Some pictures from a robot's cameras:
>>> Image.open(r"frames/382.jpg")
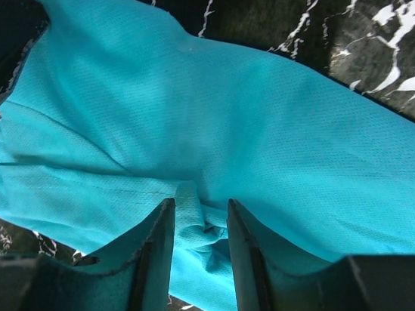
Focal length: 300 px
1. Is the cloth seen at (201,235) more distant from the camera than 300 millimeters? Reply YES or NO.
NO.
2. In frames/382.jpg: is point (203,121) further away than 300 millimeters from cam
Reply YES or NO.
NO.
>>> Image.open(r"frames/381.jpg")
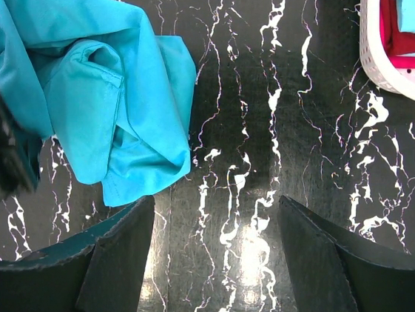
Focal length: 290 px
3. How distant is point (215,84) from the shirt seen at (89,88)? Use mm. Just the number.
147
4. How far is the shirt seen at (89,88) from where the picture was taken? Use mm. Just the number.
319
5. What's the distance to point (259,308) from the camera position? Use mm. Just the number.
369
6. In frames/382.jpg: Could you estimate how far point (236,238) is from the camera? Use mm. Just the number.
108
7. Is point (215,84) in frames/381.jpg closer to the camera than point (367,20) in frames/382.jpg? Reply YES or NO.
NO.
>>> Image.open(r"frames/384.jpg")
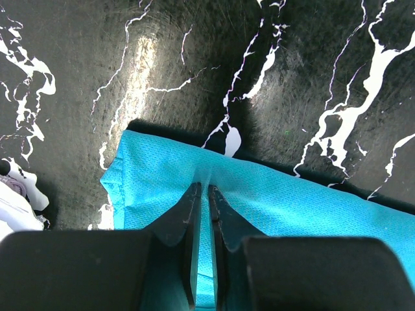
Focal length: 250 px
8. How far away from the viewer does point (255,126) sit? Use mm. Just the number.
133
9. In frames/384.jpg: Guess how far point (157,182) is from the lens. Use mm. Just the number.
141
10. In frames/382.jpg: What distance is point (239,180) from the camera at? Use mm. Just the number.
174
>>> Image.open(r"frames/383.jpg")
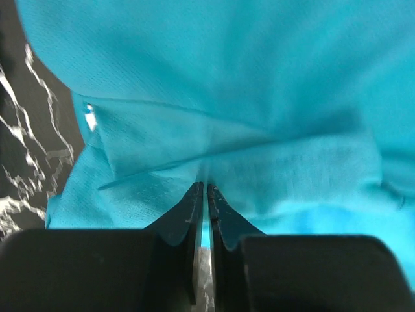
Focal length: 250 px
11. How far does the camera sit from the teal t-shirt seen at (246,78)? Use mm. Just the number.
124
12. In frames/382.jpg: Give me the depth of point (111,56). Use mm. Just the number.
154
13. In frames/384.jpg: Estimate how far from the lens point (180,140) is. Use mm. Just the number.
137
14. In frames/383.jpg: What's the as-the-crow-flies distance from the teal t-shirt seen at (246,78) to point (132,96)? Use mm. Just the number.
58
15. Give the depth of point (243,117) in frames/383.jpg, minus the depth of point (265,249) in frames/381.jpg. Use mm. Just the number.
-236
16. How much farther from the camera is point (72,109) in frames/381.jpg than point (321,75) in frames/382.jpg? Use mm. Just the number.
181
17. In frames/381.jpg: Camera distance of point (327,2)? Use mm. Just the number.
349
